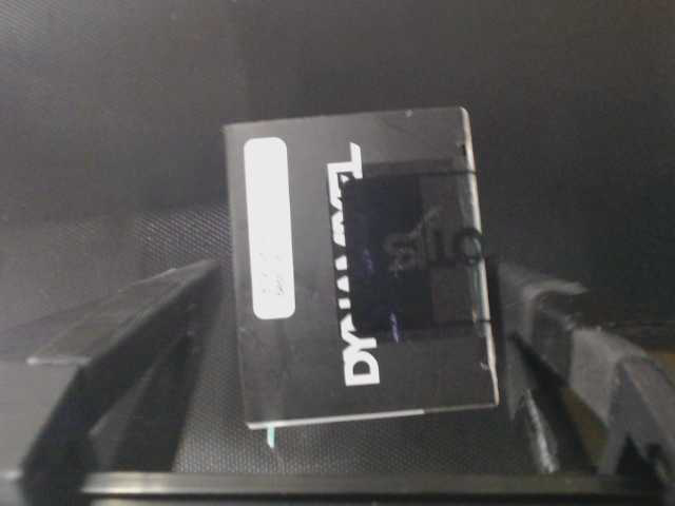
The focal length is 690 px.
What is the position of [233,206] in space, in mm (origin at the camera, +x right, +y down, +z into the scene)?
(-19, -11, 129)

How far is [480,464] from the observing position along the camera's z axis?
0.178 m

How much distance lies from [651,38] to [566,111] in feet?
0.105

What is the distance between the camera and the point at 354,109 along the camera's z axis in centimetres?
19.0

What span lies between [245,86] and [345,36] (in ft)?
0.104

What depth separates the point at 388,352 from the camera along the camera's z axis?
12.5 centimetres

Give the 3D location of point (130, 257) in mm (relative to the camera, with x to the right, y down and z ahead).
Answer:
(-55, -1, 185)

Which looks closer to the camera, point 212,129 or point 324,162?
point 324,162

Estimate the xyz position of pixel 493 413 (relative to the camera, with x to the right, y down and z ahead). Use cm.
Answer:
(4.2, 4.0, 17.9)

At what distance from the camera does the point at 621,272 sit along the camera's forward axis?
0.183 meters

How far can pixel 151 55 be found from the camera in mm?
193

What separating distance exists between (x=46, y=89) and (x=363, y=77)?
0.089 meters

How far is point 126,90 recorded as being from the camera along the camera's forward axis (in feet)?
0.628

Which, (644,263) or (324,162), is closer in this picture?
(324,162)

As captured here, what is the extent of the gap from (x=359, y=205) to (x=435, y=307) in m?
0.023

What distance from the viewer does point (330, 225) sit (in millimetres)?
127

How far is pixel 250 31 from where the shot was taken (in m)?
0.194

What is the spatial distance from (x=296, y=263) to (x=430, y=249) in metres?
0.025

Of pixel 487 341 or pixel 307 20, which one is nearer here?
pixel 487 341

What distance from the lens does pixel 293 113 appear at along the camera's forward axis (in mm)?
190

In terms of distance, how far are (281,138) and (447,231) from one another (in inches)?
1.41
